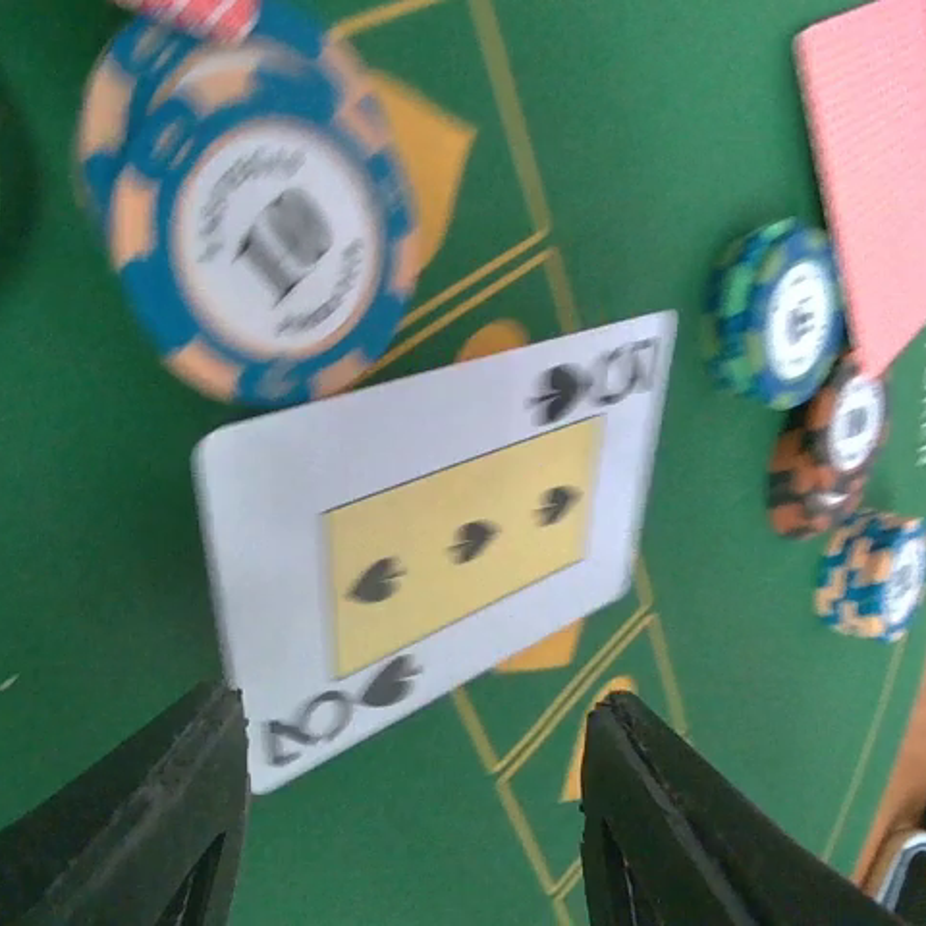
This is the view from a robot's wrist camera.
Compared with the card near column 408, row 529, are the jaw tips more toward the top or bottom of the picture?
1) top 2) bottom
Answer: 2
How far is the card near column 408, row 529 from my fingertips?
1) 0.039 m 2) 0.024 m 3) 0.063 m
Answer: 1
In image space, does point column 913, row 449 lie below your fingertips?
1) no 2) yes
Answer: 1
